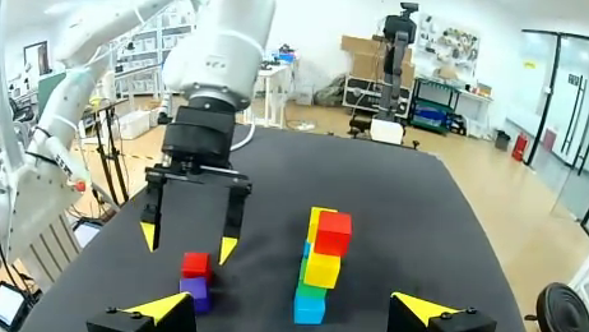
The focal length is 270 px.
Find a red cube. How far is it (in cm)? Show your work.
Position in the image: (334, 231)
Edges: (330, 254), (337, 213)
Apparent size = √((337 − 330)² + (254 − 213)²) = 42 px
Actual size ≈ 3.9 cm
Depth = focal length × actual size / apparent size = 270 × 3.9 / 42 = 25.1 cm
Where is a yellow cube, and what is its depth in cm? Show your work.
Position in the image: (323, 270)
Edges: (306, 267), (338, 274)
Apparent size = √((338 − 306)² + (274 − 267)²) = 33 px
Actual size ≈ 3.1 cm
Depth = focal length × actual size / apparent size = 270 × 3.1 / 33 = 25.4 cm
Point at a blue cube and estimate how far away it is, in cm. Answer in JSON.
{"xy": [309, 308], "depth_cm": 26.7}
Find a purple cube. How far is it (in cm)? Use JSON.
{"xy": [189, 285], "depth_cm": 27.1}
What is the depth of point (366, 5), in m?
3.302
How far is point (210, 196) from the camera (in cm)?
46.9
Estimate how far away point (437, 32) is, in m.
3.351
